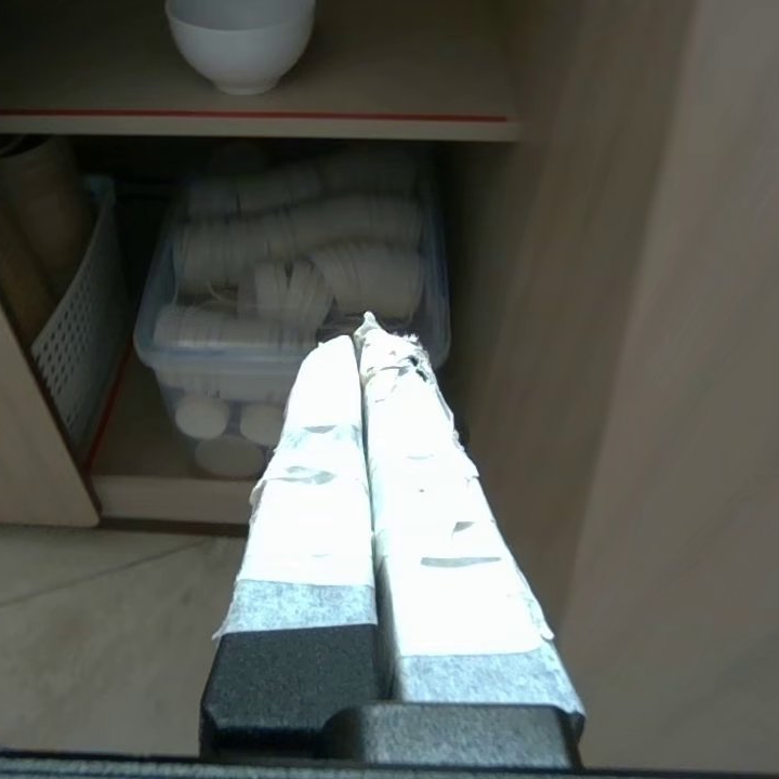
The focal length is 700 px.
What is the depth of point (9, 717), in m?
0.743
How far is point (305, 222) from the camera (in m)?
0.805
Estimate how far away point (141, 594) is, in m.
0.832
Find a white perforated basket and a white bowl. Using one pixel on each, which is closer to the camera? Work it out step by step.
White perforated basket: at (79, 344), depth ≈ 81.6 cm
White bowl: at (238, 36), depth ≈ 51.4 cm
Comparison: 51.4 < 81.6
Closer: white bowl
